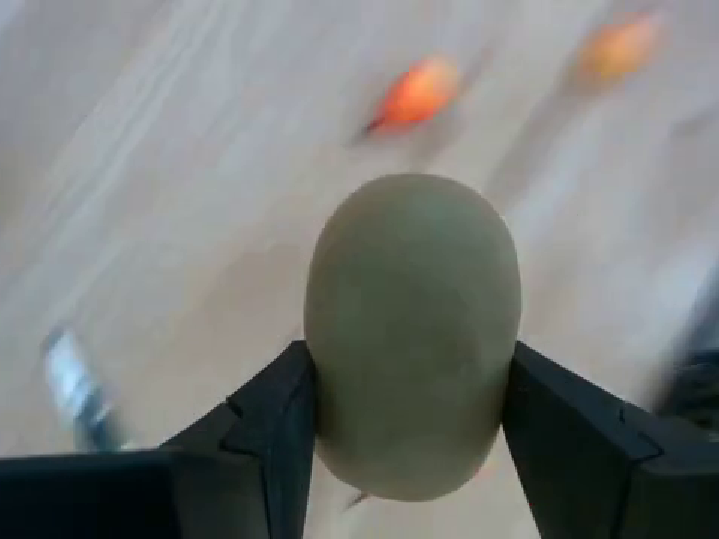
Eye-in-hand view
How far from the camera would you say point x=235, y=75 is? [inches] 9.8
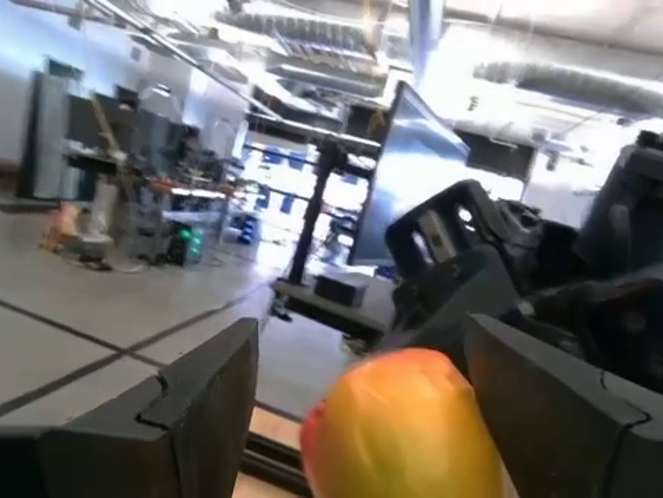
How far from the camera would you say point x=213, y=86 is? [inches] 218.3
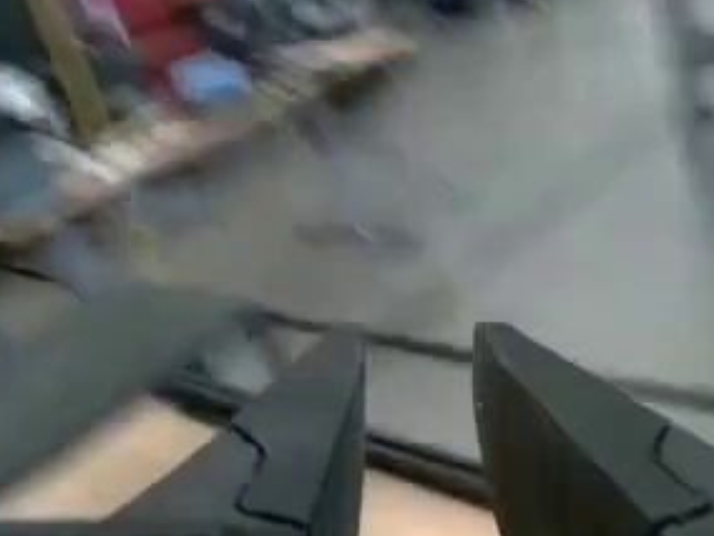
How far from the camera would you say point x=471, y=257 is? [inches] 99.0
